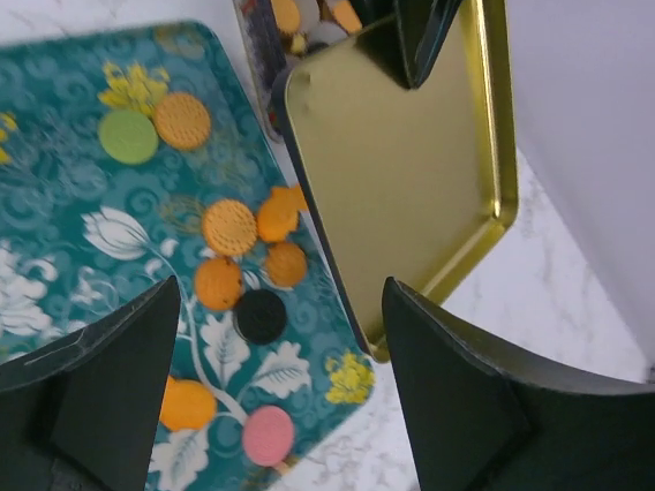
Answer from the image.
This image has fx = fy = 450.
### Using top-left origin pixel coordinates, which of the orange cookie at (x=218, y=279) or the green disc at (x=128, y=137) has the minimum vertical coordinate?
A) the orange cookie
B) the green disc
B

### When pixel columns are numbered from the right, which object has the smaller column index, the orange cookie at (x=218, y=279) or the gold-lined tin lid at (x=407, y=172)?
A) the orange cookie
B) the gold-lined tin lid
B

### If x runs from the photo's left edge rightward, is the orange cookie at (x=218, y=279)'s x minus the gold-lined tin lid at (x=407, y=172)'s x negative?
A) no
B) yes
B

### If the picture were mirrored top-to-bottom, would the orange cookie at (x=218, y=279) then sit nearer the bottom edge than the gold-lined tin lid at (x=407, y=172)?
A) yes
B) no
B

